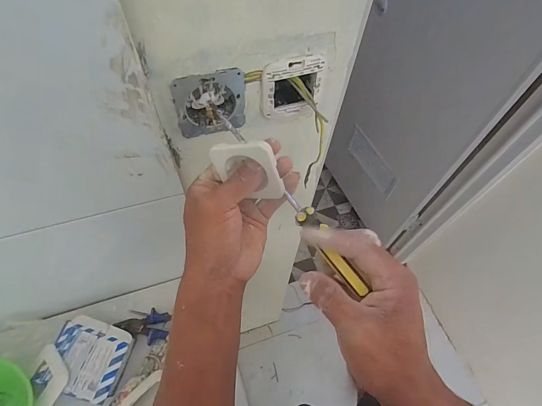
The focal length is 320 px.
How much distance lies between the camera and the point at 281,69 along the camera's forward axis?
12.30 inches

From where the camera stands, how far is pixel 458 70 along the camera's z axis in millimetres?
984

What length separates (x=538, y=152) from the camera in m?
0.861

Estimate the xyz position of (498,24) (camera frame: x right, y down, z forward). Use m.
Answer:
(0.593, -0.466, 0.824)

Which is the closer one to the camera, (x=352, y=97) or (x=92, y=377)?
(x=92, y=377)

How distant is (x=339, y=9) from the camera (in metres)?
0.285

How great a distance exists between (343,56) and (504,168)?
2.835 ft

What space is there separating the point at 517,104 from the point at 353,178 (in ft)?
2.876

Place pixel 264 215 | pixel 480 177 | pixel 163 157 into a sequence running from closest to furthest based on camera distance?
1. pixel 264 215
2. pixel 163 157
3. pixel 480 177

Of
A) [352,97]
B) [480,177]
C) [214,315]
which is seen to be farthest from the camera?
[352,97]

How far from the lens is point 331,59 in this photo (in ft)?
1.078

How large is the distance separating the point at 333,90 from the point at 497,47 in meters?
0.772

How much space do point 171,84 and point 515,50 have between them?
2.992 feet

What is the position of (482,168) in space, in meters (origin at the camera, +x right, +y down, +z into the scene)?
(0.659, -0.107, 0.985)

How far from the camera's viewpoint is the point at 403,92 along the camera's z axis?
1.211m

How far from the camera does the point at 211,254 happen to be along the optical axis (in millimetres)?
255

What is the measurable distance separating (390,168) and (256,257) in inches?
48.70

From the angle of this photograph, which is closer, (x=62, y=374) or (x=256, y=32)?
(x=256, y=32)

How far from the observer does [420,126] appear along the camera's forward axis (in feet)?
3.905

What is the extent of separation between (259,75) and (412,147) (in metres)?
1.102

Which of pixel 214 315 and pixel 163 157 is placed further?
pixel 163 157

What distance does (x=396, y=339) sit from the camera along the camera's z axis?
0.697ft

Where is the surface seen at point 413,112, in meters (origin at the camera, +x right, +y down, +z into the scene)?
(0.540, -0.343, 1.198)
